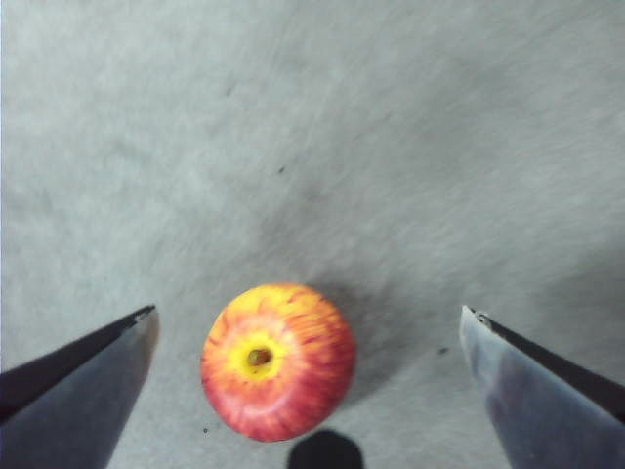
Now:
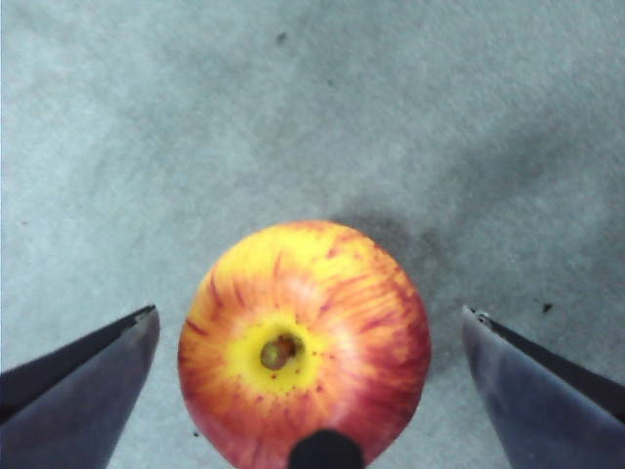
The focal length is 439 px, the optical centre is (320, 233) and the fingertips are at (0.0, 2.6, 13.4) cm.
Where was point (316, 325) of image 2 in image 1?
[279, 340]
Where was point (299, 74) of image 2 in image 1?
[290, 192]
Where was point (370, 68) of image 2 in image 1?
[336, 191]
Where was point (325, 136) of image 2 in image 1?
[305, 231]
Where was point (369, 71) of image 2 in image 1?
[335, 193]
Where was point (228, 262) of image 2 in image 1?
[234, 304]
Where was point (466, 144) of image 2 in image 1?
[393, 241]
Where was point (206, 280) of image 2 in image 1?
[221, 315]
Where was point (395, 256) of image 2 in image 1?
[338, 308]
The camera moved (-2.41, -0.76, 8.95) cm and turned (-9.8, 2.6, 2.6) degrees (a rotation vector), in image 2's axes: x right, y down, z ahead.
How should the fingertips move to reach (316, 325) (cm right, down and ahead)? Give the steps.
In image 1: (279, 340)
Lens distortion: small
Corrected for the turn = (279, 340) rotated by (9.8, -2.6, -2.6) degrees = (263, 265)
Disparity in y = 265 - 325 = -60 px
Pixels from centre = 265 - 233 = 32 px
Depth = (focal length · move down - pixels from centre · move ahead) / disparity = (439 · (-0.76) - 32 · 8.95) / (-60) = (-333.64 - 286.4) / (-60) = -620.04 / (-60) = 10.3 cm
Right of the camera = (x - centre x) · depth / focal length = (316 - 320) · 10.3 / 439 = -0.1 cm
Down from the camera = (y - centre y) · depth / focal length = (325 - 233) · 10.3 / 439 = 2.2 cm
Offset = (right, down, depth) - fingertips = (-0.1, 2.2, 10.3) - (0.0, 2.6, 13.4) = (-0.1, -0.4, -3.1) cm
Between the fingers? maybe
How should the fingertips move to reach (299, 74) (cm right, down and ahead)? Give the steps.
In image 1: (290, 192)
Lens distortion: small
Corrected for the turn = (290, 192) rotated by (9.8, -2.6, -2.6) degrees = (265, 116)
Disparity in y = 116 - 74 = 42 px
Pixels from centre = 116 - 233 = -117 px
Depth = (focal length · move down - pixels from centre · move ahead) / disparity = (439 · (-0.76) - (-117) · 8.95) / 42 = (-333.64 - (-1047.15)) / 42 = 713.51 / 42 = 17.0 cm
Right of the camera = (x - centre x) · depth / focal length = (299 - 320) · 17.0 / 439 = -0.8 cm
Down from the camera = (y - centre y) · depth / focal length = (74 - 233) · 17.0 / 439 = -6.2 cm
Offset = (right, down, depth) - fingertips = (-0.8, -6.2, 17.0) - (0.0, 2.6, 13.4) = (-0.8, -8.8, 3.6) cm
Between the fingers? no
